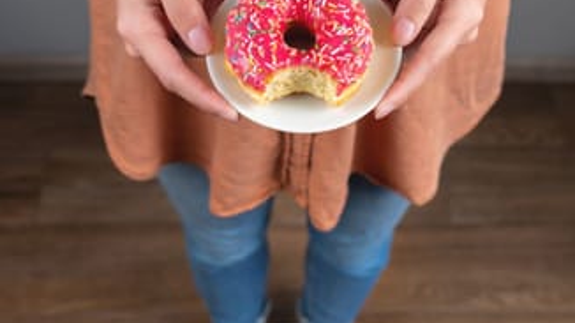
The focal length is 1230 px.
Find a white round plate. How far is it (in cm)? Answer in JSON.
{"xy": [304, 103], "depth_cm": 77.9}
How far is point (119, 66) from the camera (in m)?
0.822
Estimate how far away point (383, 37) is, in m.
0.794
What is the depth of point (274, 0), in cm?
76.0
